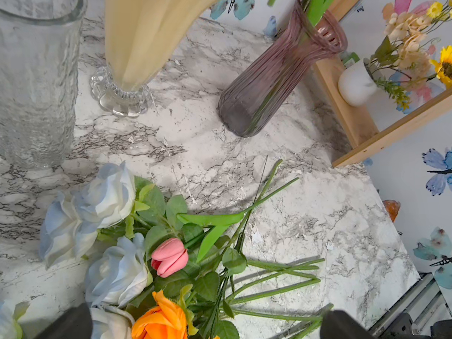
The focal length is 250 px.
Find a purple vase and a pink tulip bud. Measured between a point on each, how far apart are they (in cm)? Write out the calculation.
Purple vase: pixel (252, 98), depth ~ 40.8 cm
Pink tulip bud: pixel (170, 257), depth ~ 26.6 cm
Gap across the image ~ 23.2 cm
Depth gap = 40.8 - 26.6 = 14.2 cm
Distance = sqrt(gap across the image**2 + depth gap**2) = sqrt(23.2**2 + 14.2**2) = 27.2 cm
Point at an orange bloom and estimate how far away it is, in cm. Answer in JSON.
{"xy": [161, 327], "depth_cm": 22.2}
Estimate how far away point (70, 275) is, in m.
0.27
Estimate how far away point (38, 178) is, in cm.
29.6
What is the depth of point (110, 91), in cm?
35.1
